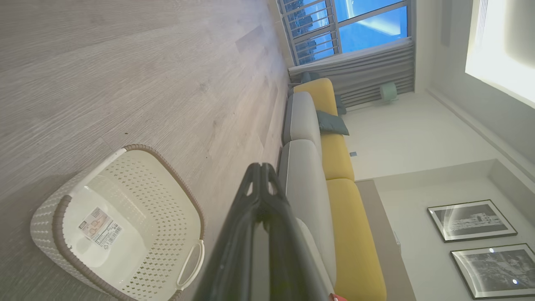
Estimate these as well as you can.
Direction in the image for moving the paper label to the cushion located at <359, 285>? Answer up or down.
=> down
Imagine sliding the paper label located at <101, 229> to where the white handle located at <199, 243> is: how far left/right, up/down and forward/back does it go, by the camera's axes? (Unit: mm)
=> right by 190, down by 65 and forward by 81
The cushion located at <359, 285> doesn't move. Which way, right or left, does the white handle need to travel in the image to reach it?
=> right
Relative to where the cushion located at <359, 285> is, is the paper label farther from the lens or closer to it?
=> closer
